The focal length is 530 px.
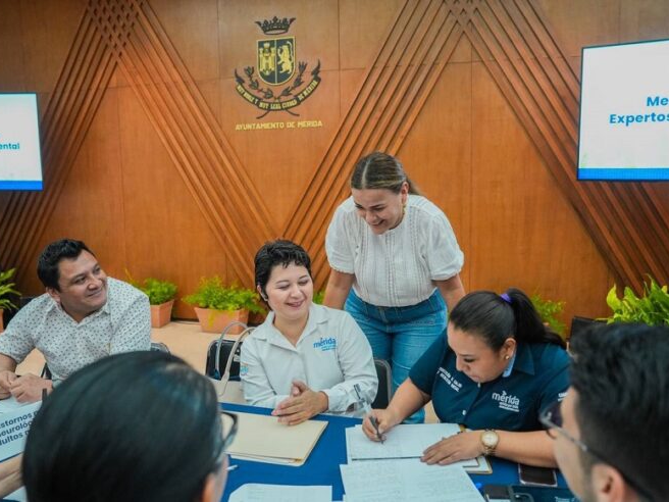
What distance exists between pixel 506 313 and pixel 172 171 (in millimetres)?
4377

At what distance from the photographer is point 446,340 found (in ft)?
5.91

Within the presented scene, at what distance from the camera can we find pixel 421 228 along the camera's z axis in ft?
7.94

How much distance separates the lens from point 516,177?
14.4 ft

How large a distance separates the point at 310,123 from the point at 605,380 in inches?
173

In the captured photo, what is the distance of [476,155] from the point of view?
14.6ft

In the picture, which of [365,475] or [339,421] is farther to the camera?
[339,421]

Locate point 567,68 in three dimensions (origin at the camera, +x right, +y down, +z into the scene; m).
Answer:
(1.82, -1.42, 4.11)

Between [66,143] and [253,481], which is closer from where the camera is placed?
[253,481]

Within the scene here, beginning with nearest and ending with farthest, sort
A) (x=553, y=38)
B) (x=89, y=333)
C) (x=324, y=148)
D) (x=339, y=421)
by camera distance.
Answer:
(x=339, y=421) → (x=89, y=333) → (x=553, y=38) → (x=324, y=148)

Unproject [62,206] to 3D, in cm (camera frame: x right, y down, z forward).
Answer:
(-289, -47, 568)

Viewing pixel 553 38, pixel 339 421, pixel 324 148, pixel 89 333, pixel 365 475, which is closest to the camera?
pixel 365 475

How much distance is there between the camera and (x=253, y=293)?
510 centimetres

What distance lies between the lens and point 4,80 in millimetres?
5614

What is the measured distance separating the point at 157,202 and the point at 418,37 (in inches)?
117

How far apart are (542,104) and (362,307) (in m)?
2.62

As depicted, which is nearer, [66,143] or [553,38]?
[553,38]

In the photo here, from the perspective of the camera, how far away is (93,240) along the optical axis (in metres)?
5.65

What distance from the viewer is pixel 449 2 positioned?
14.2ft

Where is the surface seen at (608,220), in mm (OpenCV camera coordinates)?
(2195, -241, 4211)

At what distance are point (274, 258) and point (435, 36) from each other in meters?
3.17

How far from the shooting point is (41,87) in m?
5.53

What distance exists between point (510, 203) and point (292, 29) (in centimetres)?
248
